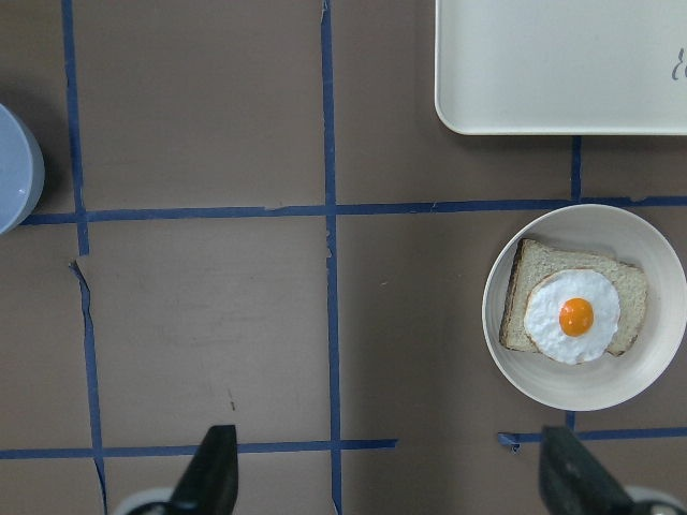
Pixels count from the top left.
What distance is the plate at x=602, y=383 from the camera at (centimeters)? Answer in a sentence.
It's about 49.2 cm away.
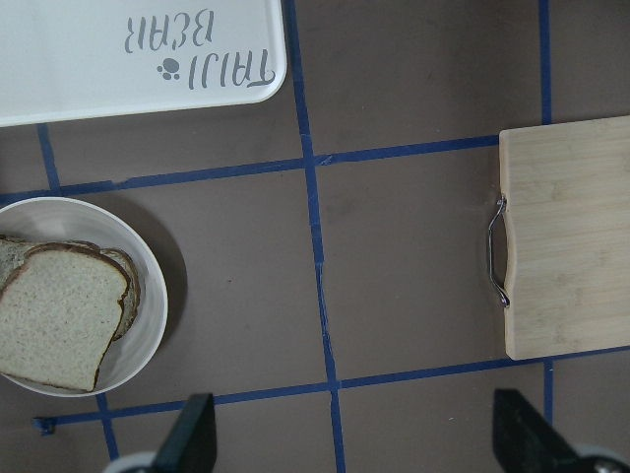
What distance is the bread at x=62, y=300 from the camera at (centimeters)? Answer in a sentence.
It's about 41.6 cm away.
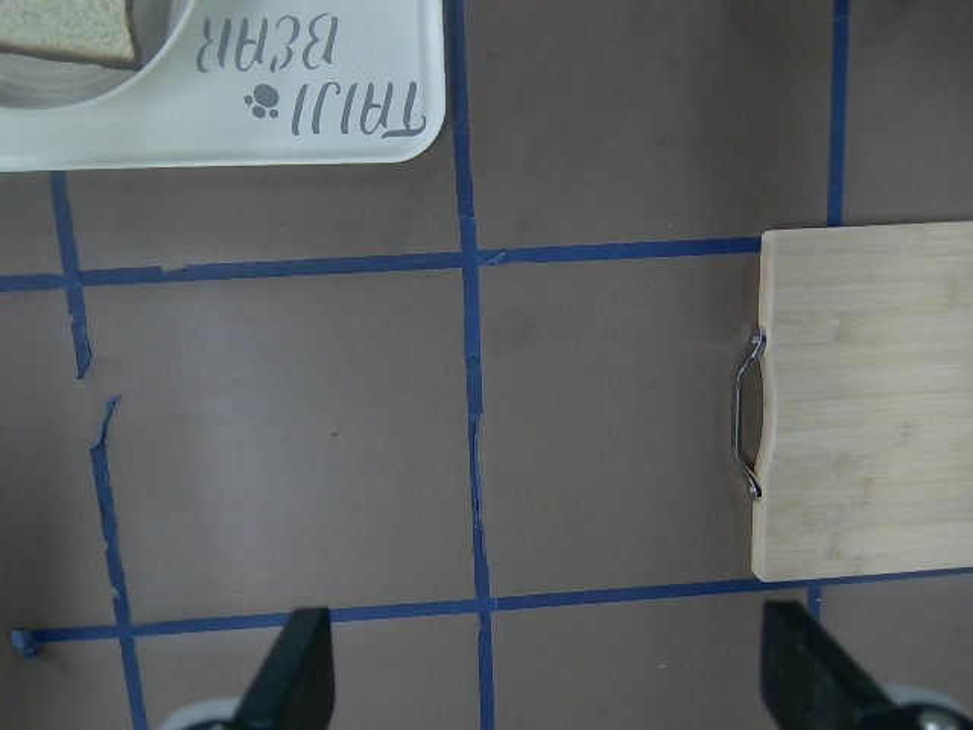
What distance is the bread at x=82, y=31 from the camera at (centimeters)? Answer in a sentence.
It's about 36.1 cm away.
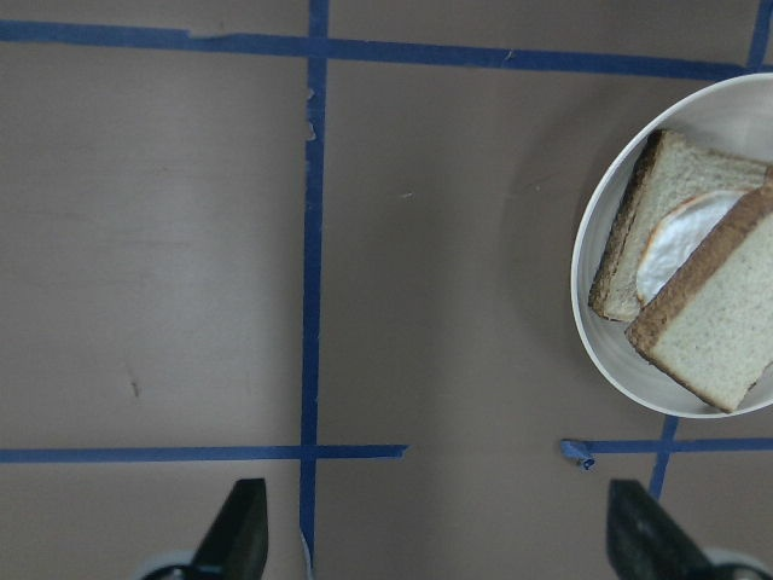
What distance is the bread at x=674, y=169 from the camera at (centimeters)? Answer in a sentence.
It's about 30.1 cm away.
